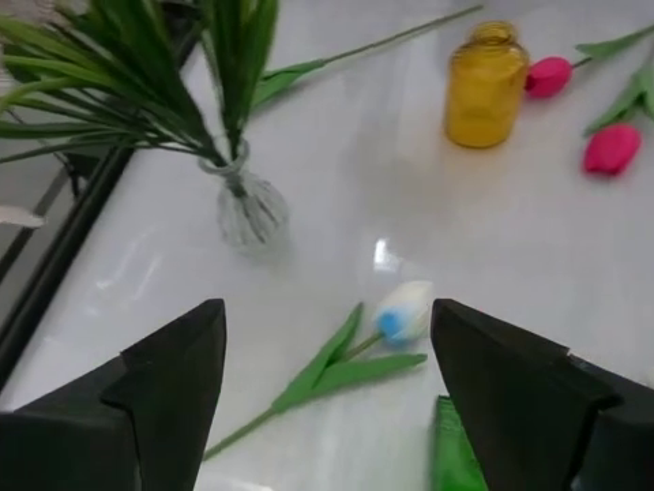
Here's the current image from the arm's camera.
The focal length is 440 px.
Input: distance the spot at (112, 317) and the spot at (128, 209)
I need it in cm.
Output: 12.3
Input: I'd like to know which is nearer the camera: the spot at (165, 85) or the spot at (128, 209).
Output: spot at (165, 85)
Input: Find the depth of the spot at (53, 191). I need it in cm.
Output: 173.3
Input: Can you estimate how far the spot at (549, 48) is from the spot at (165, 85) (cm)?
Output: 42.7
